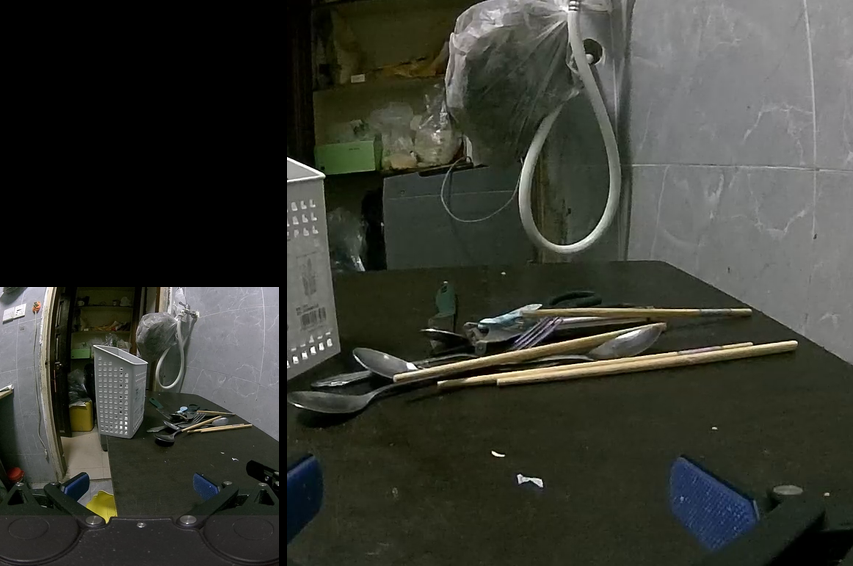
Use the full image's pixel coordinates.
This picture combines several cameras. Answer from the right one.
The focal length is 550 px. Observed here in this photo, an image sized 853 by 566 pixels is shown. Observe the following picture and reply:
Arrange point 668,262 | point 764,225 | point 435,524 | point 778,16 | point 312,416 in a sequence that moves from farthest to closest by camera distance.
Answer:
point 668,262 → point 764,225 → point 778,16 → point 312,416 → point 435,524

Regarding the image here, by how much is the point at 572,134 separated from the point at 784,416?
0.757m

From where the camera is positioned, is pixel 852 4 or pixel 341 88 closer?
pixel 852 4

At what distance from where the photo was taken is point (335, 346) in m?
0.402

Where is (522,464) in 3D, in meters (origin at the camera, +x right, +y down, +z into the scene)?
(-0.022, 0.088, 0.256)

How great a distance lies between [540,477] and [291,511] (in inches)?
6.45

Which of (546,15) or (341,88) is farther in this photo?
(341,88)

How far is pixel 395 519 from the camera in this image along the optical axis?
207mm

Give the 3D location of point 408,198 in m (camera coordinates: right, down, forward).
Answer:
(-0.408, -0.222, 1.342)

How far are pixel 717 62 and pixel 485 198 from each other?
2.739ft

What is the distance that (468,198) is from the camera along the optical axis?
1.329m

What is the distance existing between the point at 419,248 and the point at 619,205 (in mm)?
603

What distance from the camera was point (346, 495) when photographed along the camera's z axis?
0.728ft

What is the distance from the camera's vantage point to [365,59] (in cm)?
204.6

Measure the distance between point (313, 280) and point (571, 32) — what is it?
0.638m

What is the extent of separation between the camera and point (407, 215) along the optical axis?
1347 mm

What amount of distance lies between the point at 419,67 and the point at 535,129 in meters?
1.446

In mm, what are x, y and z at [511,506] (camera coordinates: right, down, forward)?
(-24, 96, 222)

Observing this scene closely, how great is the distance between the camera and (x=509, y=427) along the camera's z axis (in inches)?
11.63

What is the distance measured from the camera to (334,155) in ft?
6.580

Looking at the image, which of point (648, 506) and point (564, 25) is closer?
point (648, 506)

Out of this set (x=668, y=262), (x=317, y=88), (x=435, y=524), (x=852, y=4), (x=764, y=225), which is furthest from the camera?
(x=317, y=88)

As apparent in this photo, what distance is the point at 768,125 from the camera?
498 mm
